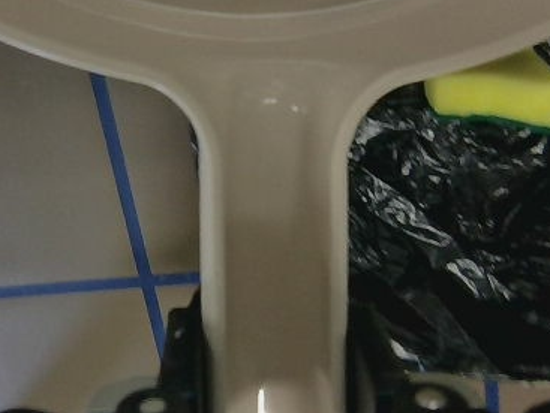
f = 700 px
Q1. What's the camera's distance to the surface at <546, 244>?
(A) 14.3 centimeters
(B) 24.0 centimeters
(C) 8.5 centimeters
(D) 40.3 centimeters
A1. D

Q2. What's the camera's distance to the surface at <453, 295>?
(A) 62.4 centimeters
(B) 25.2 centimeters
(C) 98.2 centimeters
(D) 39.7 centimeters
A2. D

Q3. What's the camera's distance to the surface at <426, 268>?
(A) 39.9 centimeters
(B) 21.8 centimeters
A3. A

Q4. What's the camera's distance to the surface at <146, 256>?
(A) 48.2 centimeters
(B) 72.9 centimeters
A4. A

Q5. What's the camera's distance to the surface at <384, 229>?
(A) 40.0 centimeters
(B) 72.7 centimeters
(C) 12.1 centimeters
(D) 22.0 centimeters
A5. A

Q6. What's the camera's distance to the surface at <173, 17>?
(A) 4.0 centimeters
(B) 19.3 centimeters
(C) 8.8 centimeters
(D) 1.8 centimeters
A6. B

